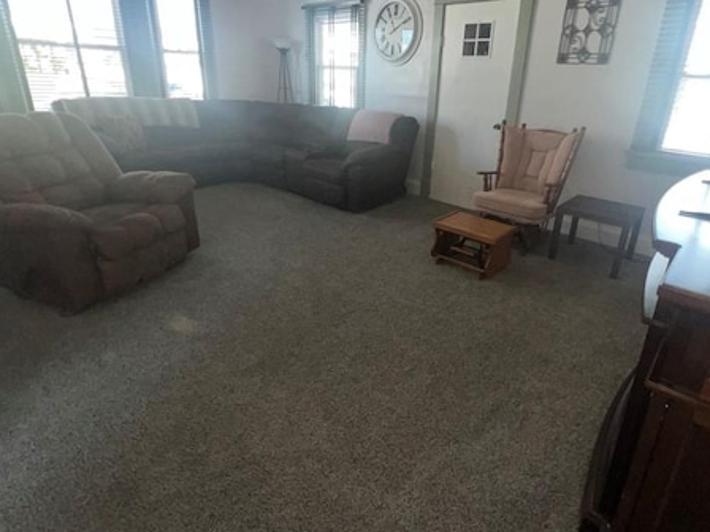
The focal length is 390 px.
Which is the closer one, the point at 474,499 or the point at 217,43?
the point at 474,499

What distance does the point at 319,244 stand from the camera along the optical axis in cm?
321

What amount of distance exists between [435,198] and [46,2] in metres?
4.63

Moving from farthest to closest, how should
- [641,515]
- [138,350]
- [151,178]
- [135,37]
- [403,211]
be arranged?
[135,37], [403,211], [151,178], [138,350], [641,515]

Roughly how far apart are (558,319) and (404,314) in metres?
0.90

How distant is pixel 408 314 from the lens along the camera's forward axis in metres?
2.32

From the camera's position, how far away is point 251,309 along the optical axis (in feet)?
7.82

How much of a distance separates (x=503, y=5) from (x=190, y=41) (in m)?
3.90

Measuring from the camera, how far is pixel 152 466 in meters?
1.52

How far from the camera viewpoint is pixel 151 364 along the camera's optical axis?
6.50 ft

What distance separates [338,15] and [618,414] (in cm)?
492

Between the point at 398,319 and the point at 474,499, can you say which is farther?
the point at 398,319

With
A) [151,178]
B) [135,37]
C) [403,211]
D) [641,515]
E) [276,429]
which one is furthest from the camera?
[135,37]

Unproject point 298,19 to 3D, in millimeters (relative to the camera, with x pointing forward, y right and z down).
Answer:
(5052, -738, -3342)

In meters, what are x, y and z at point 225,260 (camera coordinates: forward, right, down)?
(2.94, -0.91, -0.07)

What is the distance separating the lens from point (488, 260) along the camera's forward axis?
262cm

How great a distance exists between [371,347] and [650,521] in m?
1.36

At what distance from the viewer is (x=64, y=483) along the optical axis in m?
1.48

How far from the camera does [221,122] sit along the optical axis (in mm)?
4972

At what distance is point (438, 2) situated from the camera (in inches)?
139

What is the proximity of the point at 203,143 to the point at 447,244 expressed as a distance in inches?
130

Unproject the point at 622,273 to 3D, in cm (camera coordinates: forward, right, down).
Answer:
(274, 197, 4)

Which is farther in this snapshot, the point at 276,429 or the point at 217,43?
the point at 217,43
